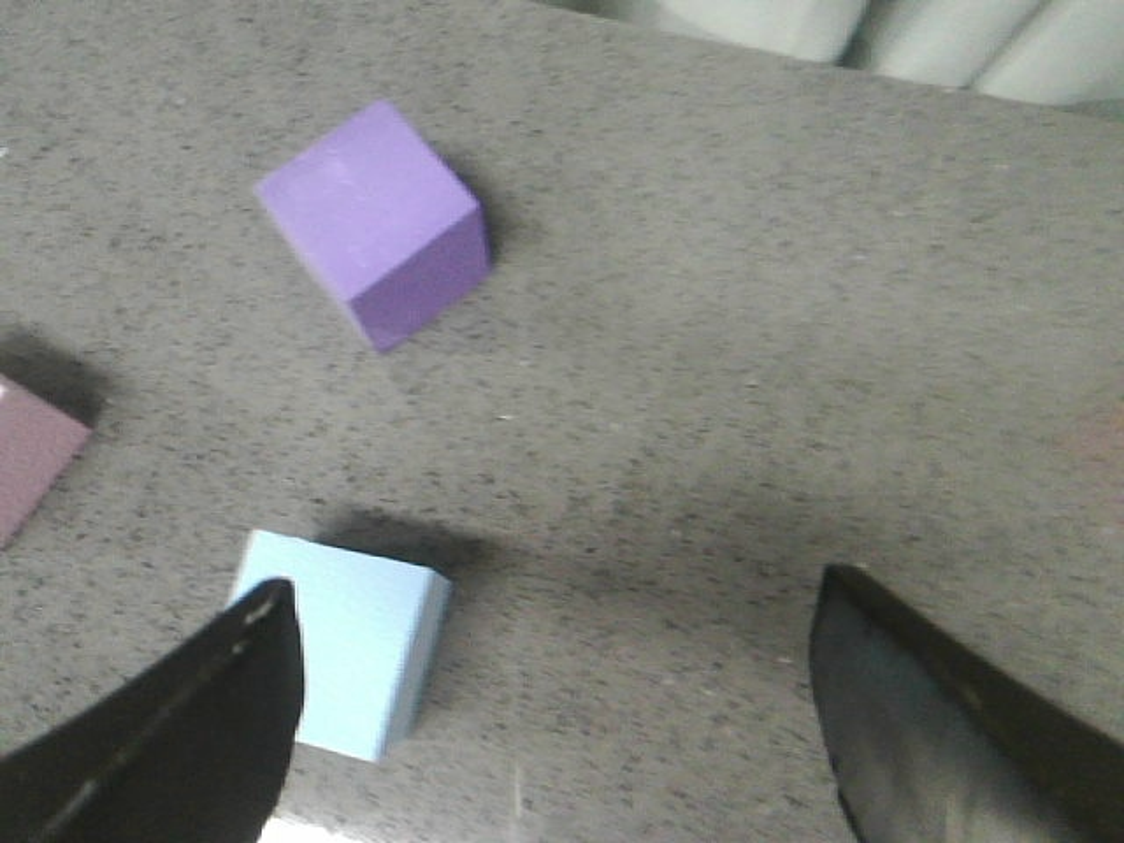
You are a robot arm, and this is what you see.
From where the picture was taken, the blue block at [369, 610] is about 10.7 in away.
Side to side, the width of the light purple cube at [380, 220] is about 2.4 in.
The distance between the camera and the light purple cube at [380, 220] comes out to 12.3 in.
